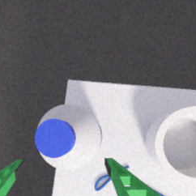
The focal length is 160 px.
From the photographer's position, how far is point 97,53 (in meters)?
0.986

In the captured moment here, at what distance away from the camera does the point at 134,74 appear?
0.951 metres

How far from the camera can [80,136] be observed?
0.443 feet

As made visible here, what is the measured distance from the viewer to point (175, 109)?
0.259m

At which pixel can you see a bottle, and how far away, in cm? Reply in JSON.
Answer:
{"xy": [62, 137], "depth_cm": 11.4}

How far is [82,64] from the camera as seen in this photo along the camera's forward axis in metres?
0.976
